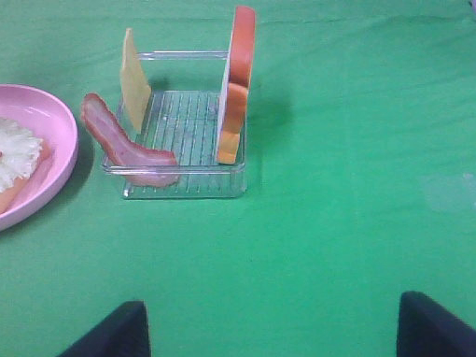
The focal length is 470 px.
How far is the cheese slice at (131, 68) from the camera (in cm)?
48.6
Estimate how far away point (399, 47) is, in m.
0.64
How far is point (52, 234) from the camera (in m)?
0.44
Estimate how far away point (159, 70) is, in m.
0.60
